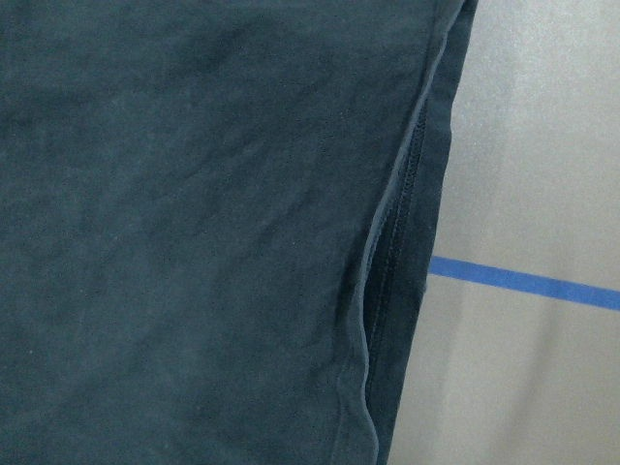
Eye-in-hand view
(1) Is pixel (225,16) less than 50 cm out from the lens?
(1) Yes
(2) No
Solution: 1
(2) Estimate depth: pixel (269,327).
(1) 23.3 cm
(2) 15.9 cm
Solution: 1
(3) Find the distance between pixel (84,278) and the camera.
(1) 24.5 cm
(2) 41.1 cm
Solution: 1
